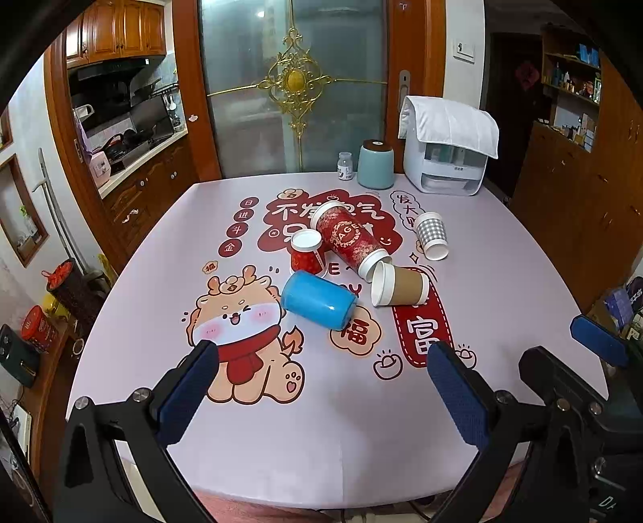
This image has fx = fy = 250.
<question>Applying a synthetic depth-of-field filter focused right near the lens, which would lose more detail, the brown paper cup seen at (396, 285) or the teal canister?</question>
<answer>The teal canister</answer>
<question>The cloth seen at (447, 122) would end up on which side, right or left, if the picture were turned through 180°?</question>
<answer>Left</answer>
